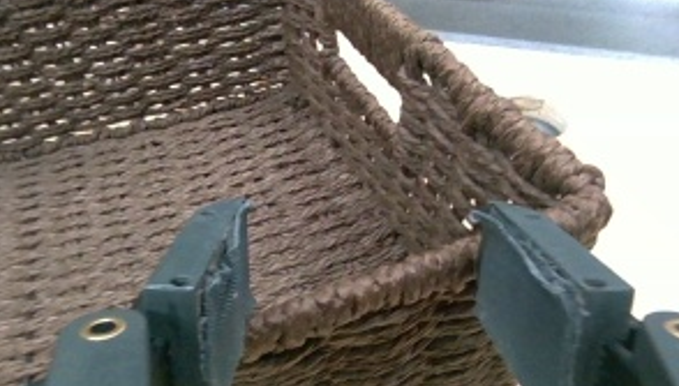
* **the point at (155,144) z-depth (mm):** 328
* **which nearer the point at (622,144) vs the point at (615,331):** point at (615,331)
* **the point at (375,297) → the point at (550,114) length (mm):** 274
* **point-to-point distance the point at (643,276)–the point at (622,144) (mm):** 102
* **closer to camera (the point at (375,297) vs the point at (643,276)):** point at (375,297)
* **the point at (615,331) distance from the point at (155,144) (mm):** 306
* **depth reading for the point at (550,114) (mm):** 340
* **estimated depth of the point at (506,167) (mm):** 179
